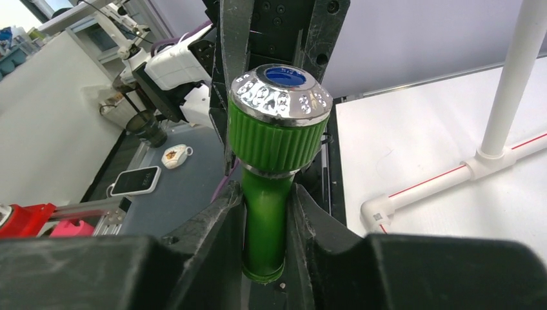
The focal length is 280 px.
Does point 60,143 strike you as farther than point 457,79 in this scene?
Yes

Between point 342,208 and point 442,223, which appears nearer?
point 442,223

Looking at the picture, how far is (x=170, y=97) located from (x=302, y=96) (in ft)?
1.502

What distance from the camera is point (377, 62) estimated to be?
25.07 inches

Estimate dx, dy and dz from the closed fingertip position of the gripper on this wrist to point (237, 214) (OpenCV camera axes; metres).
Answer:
(-0.010, 0.004, -0.046)

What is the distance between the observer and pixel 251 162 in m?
0.104

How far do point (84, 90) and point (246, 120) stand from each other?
9.253 feet

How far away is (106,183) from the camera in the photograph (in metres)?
2.311

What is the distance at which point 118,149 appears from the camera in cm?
261.5

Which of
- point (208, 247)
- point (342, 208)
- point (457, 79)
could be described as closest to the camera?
point (208, 247)

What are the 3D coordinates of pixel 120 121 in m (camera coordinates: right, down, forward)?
(-1.384, -0.292, 2.536)

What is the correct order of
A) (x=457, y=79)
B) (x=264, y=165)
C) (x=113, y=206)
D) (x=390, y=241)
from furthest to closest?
(x=113, y=206), (x=457, y=79), (x=264, y=165), (x=390, y=241)

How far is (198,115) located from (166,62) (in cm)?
11.5

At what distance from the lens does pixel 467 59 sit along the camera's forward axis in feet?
2.004

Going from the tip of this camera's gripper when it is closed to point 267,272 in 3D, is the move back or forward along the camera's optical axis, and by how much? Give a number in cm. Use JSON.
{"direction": "back", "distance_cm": 2.9}

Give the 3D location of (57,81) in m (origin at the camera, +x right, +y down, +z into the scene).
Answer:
(-1.680, -0.568, 2.158)

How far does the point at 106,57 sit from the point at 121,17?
186.0 centimetres

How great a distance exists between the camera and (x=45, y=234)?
77.1cm

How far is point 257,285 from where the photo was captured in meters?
0.450

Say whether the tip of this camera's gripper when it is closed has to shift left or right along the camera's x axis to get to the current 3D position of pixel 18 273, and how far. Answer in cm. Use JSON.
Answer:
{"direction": "left", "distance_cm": 2.6}

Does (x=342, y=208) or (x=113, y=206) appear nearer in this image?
(x=342, y=208)

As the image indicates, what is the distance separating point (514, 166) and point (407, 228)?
0.192m

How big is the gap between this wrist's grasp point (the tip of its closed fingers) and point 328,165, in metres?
0.431

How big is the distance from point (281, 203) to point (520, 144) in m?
0.478

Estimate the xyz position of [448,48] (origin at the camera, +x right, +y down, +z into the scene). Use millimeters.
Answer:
(384, -228, 596)

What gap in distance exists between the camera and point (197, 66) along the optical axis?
368 millimetres

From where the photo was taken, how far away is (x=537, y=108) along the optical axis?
472 millimetres
